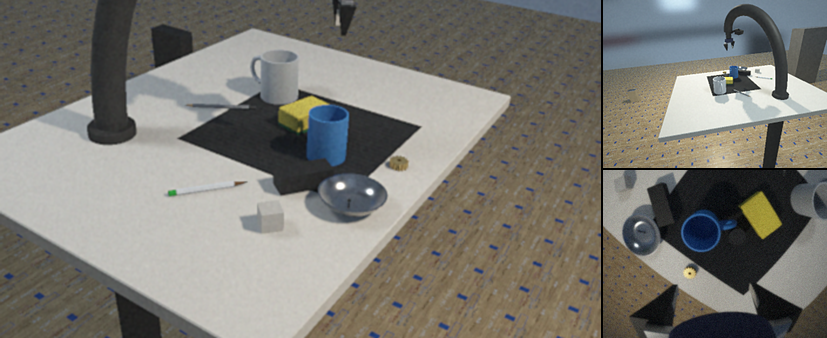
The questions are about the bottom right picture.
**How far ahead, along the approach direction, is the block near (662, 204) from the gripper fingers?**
0.205 m.

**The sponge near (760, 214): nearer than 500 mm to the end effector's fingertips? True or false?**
true

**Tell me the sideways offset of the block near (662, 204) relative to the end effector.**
0.099 m left to line up with the block near (662, 204).

